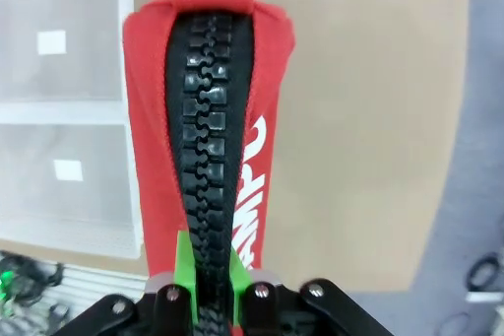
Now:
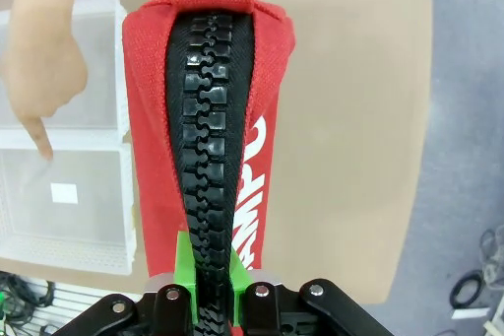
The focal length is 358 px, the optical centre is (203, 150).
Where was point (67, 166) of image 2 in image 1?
[71, 141]
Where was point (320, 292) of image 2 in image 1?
on the gripper
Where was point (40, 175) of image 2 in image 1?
[43, 151]
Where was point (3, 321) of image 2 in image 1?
[12, 301]
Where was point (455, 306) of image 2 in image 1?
[470, 289]
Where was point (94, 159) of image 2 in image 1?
[99, 133]
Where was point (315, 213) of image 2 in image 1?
[339, 194]
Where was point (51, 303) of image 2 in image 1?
[60, 282]
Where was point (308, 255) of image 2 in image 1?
[330, 239]
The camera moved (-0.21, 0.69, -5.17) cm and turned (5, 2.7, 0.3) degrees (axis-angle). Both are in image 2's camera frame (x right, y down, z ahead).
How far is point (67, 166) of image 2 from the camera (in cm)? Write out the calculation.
In image 1: (71, 141)
Lens distortion: too large to triangulate
Estimated depth ≈ 59.0 cm
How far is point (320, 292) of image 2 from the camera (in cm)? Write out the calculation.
In image 1: it moves with the camera, so can't triangulate
Estimated depth ≈ 10.2 cm
